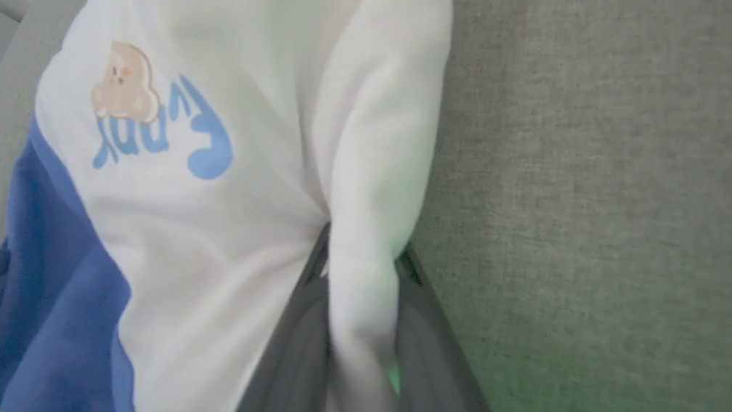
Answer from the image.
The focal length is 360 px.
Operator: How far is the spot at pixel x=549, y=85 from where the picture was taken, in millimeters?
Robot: 104mm
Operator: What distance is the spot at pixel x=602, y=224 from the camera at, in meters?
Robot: 0.094m
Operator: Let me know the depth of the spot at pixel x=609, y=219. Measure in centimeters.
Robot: 9.3cm
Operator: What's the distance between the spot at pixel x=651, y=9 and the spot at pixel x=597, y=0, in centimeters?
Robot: 1.5cm
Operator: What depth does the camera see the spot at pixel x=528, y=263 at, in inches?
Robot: 3.9in
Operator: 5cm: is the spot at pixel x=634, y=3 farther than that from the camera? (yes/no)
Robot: Yes
